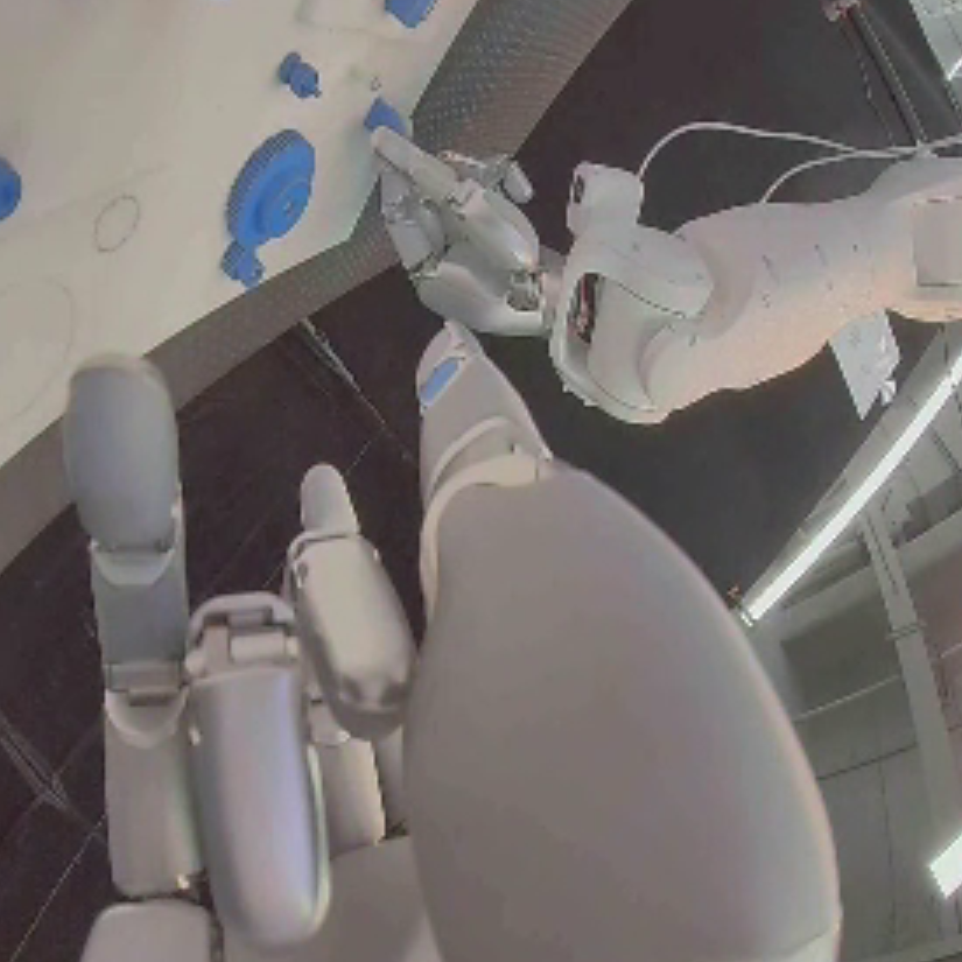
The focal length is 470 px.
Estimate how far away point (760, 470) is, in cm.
106.8
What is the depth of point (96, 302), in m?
0.172
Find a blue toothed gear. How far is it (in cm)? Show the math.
Position in the image: (271, 194)
Opposite edges: (230, 274), (299, 137)
Apparent size = sqrt((299 - 230)^2 + (274 - 137)^2) = 153 px
True size: about 7.7 cm
Depth = focal length * true size / apparent size = 470 * 7.7 / 153 = 23.7 cm
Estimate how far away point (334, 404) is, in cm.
110.7
